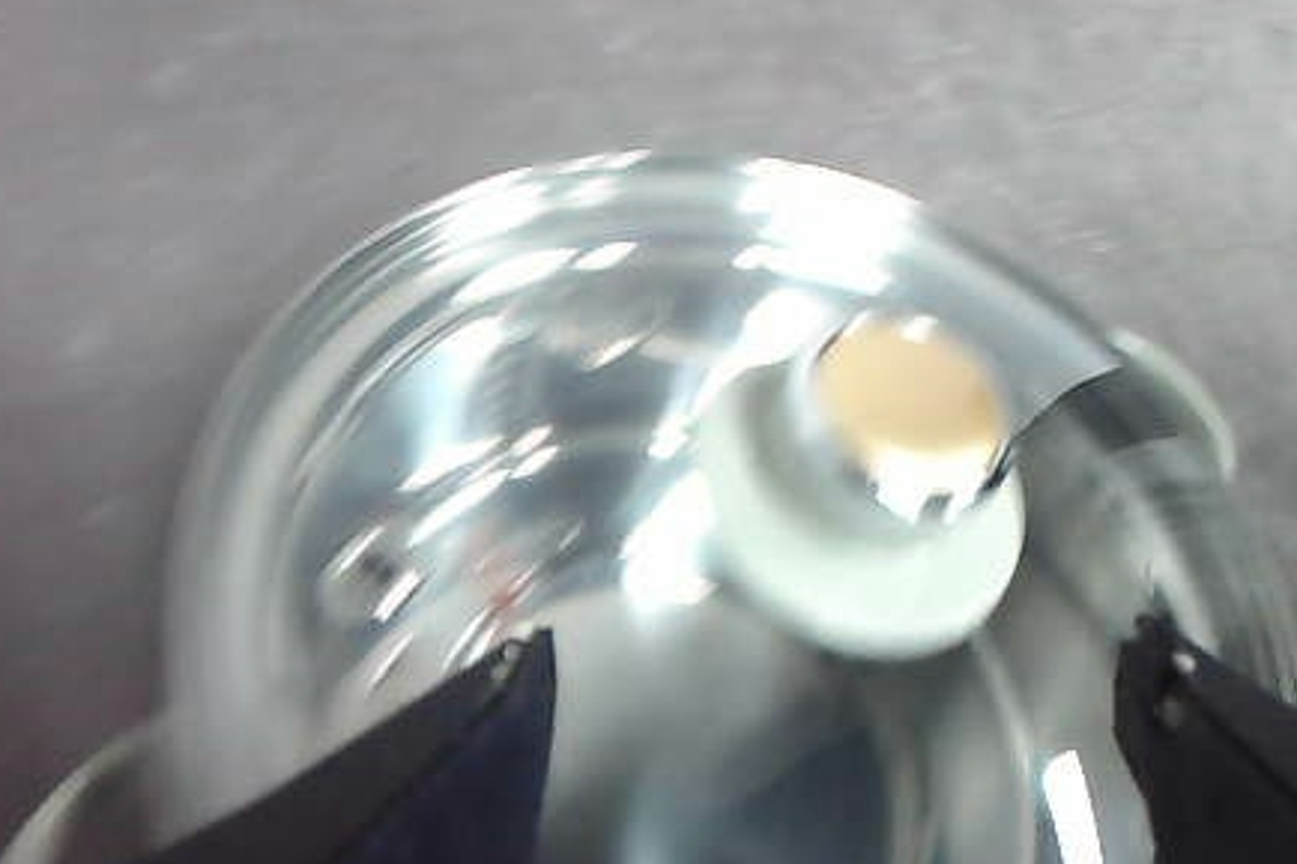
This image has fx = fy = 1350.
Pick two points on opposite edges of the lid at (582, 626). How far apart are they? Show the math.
Actual size ~ 24.1 cm
Edges: (172, 613), (1286, 651)
Size in the image = sqrt((1286 - 172)**2 + (651 - 613)**2) = 1115 px
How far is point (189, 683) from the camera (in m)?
0.234
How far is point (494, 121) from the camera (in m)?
0.543
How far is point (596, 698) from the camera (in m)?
0.386
